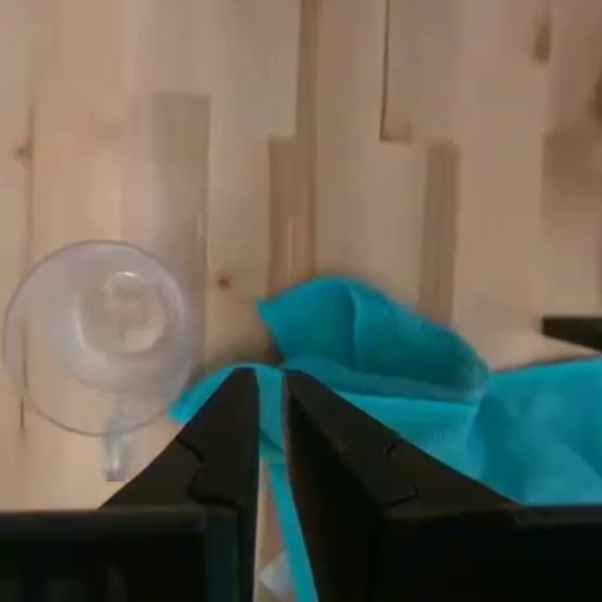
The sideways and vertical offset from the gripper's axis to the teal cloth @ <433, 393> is 8 cm to the right and 7 cm down.
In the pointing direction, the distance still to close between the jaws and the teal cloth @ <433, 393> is 12 cm.
